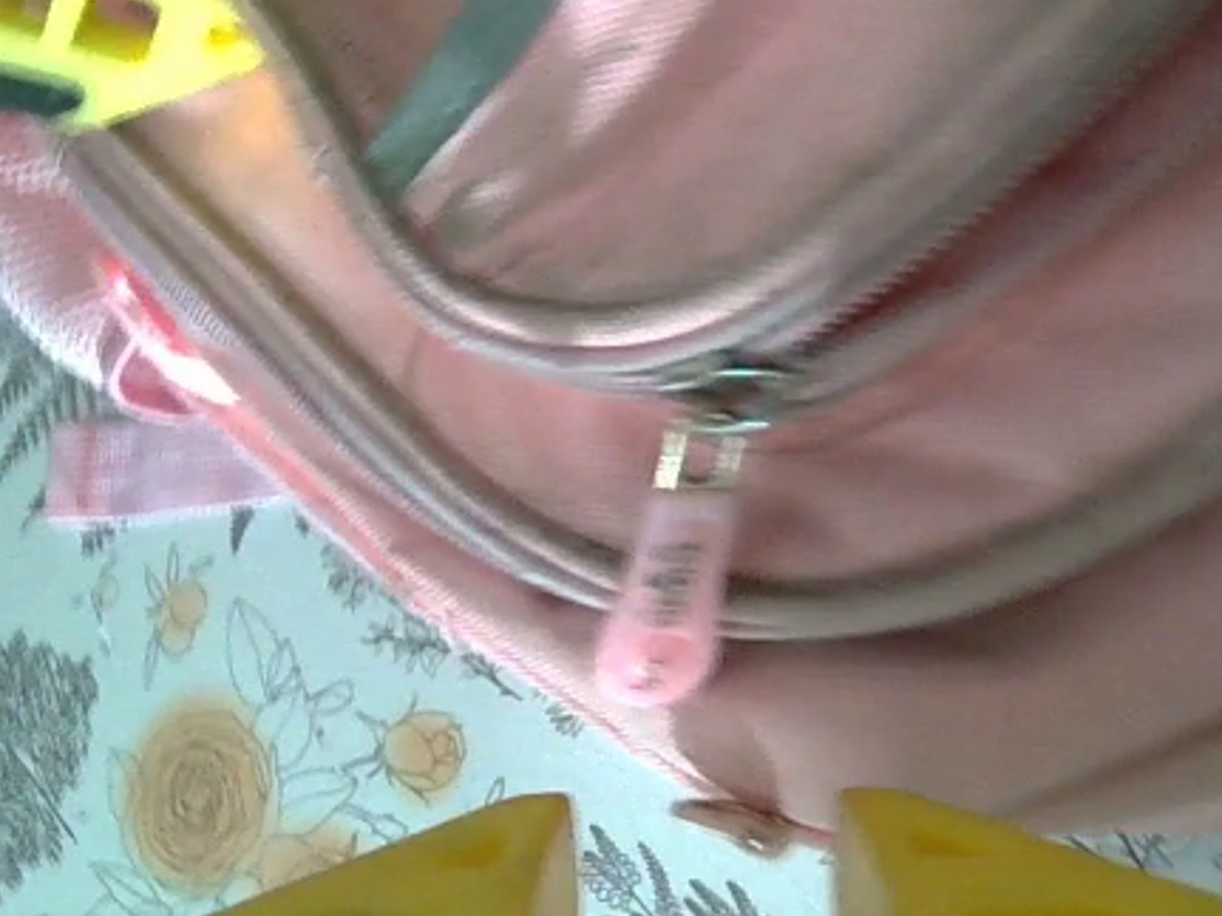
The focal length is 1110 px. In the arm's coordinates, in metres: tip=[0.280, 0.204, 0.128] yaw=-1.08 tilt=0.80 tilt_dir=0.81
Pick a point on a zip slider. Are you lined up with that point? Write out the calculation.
Zip slider: pixel (659, 645)
Spot straight below the gripper: (806, 827)
Gap right in the image ~ -0.011 m
Gap up in the image ~ 0.020 m
Image right, in the arm's axes = (cos(yaw), sin(yaw)) = (cos(-1.08), sin(-1.08)) = (0.471, -0.882)
Image up, in the arm's axes = (-sin(yaw), cos(yaw)) = (0.882, 0.471)
Move = gap right * image right + gap up * image up = -0.011 * (0.471, -0.882) + 0.020 * (0.882, 0.471) = (0.012, 0.019) m
Target = tip + move = (0.280, 0.204) + (0.012, 0.019) = (0.292, 0.223) m
Distance to move = sqrt(0.012**2 + 0.019**2) = 0.022 m
Lined up (within 0.02 m)? 0.022 >= 0.02, so no
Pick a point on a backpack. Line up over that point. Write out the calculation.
Backpack: pixel (908, 262)
Spot straight below the gripper: (806, 827)
Gap right in the image ~ 0.020 m
Gap up in the image ~ 0.053 m
Image right, in the arm's axes = (cos(yaw), sin(yaw)) = (cos(-1.08), sin(-1.08)) = (0.471, -0.882)
Image up, in the arm's axes = (-sin(yaw), cos(yaw)) = (0.882, 0.471)
Move = gap right * image right + gap up * image up = 0.020 * (0.471, -0.882) + 0.053 * (0.882, 0.471) = (0.056, 0.007) m
Target = tip + move = (0.280, 0.204) + (0.056, 0.007) = (0.336, 0.211) m
Distance to move = sqrt(0.056**2 + 0.007**2) = 0.056 m
Lined up before moving (within 0.02 m)? 0.056 >= 0.02, so no
